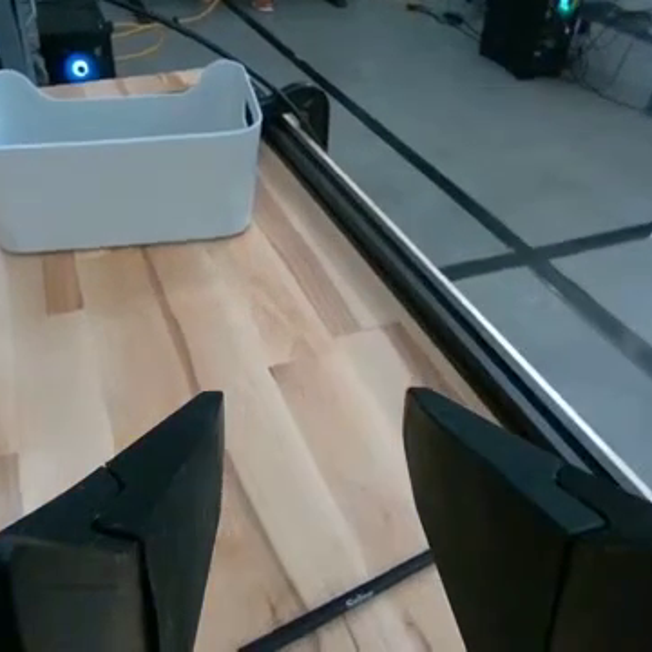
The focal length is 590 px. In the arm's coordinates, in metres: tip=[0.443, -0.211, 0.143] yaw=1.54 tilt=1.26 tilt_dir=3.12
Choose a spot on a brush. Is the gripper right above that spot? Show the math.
Brush: at (339, 600)
Where the gripper would land: below the picture
Offset right in the picture ≈ 0.012 m
Offset up in the picture ≈ 0.039 m
Picture right, in the arm's axes = (cos(yaw), sin(yaw)) = (cos(1.54), sin(1.54)) = (0.031, 1.000)
Picture up, in the arm's axes = (-sin(yaw), cos(yaw)) = (-1.000, 0.031)
Move = offset right * picture right + offset up * picture up = 0.012 * (0.031, 1.000) + 0.039 * (-1.000, 0.031) = (-0.039, 0.013) m
Goal = tip + move = (0.443, -0.211) + (-0.039, 0.013) = (0.404, -0.198) m
Length of the move = sqrt((-0.039)^2 + 0.013^2) = 0.041 m
Lined up (within 0.02 m)? 0.041 >= 0.02, so no
